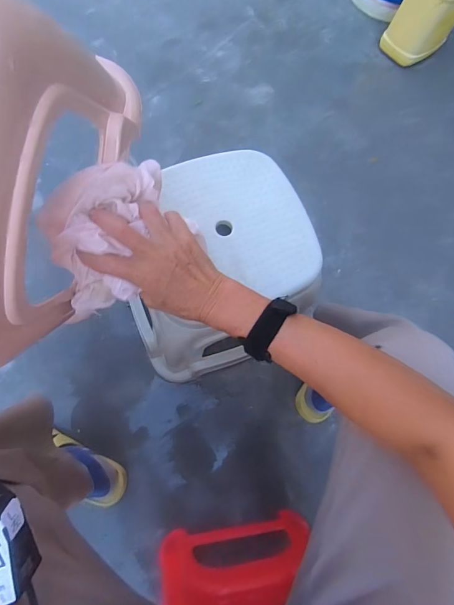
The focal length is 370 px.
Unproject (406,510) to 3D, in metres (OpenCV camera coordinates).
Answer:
(0.157, 0.181, 0.366)

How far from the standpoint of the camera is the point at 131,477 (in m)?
0.706

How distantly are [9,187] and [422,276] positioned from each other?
0.876 m

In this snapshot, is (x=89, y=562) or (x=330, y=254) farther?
(x=330, y=254)

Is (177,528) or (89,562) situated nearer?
(89,562)

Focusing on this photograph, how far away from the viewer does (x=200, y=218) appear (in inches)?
20.81

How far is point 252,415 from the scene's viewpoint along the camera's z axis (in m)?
0.774

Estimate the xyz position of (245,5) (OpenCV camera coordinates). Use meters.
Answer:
(0.053, -0.904, 1.023)

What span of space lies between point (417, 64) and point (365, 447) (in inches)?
44.20

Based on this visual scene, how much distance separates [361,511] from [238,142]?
2.631 feet

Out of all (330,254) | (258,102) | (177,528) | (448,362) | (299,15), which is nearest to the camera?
(448,362)

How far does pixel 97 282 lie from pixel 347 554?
357mm

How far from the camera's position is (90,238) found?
31.8cm

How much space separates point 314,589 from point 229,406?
0.370m

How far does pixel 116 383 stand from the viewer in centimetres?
74.9

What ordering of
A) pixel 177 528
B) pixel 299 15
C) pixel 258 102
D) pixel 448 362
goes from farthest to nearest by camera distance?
pixel 299 15, pixel 258 102, pixel 177 528, pixel 448 362

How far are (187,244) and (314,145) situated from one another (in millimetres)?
696

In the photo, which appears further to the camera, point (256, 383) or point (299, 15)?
point (299, 15)

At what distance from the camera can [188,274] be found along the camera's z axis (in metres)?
0.351

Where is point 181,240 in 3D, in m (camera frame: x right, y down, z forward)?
(-0.045, -0.062, 0.352)

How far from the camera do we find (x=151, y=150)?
0.892 metres

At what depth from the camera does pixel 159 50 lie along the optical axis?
3.128 feet

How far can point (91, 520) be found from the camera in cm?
66.2
